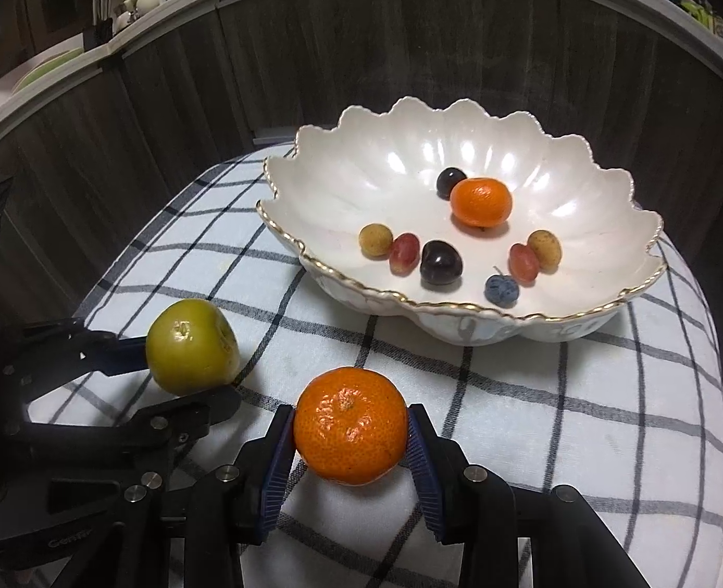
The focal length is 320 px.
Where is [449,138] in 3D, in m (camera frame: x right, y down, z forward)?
(0.089, -0.159, 0.293)

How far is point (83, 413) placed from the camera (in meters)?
0.16

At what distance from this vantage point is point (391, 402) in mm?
105

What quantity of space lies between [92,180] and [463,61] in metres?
0.86

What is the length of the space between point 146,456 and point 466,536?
0.341ft

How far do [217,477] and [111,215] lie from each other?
0.90 meters

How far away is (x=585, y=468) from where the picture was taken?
0.12 metres

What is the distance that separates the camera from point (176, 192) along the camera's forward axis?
83.8 cm

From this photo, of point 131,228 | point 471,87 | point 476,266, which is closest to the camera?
point 476,266

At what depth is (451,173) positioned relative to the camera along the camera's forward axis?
0.25m

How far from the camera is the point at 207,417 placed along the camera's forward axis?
0.387 feet

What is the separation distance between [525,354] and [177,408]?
181mm

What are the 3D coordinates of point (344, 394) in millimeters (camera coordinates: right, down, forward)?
(-6, 34, 105)

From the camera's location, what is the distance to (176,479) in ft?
0.43

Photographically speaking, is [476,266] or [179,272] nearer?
[476,266]

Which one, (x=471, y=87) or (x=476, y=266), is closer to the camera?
(x=476, y=266)

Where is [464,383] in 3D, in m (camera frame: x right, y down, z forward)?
(0.056, 0.047, 0.161)

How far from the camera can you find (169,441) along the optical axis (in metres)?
0.09

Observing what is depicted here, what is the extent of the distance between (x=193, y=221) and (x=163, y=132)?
635 mm

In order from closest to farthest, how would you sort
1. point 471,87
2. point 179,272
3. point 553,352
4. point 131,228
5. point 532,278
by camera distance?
1. point 553,352
2. point 532,278
3. point 179,272
4. point 471,87
5. point 131,228

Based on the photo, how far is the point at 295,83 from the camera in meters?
0.51

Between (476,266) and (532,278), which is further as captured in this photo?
(476,266)

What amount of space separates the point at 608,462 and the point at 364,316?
0.17 metres
